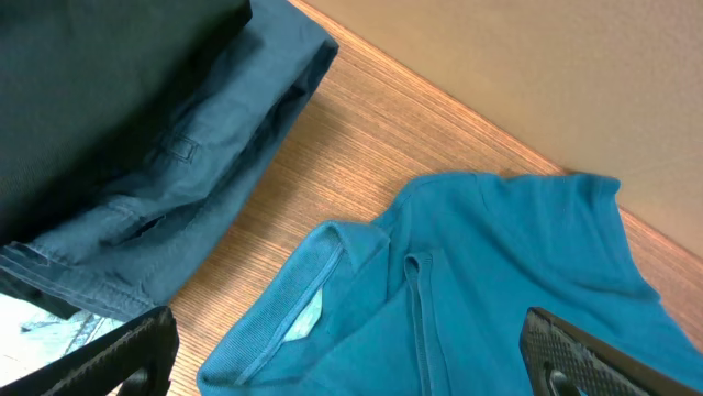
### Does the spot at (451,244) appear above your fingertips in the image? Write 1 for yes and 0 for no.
1

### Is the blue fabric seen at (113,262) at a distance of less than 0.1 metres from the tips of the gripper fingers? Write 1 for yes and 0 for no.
0

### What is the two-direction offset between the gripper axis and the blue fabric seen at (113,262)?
left 0.137 metres, down 0.051 metres

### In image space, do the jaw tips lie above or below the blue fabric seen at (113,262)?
below

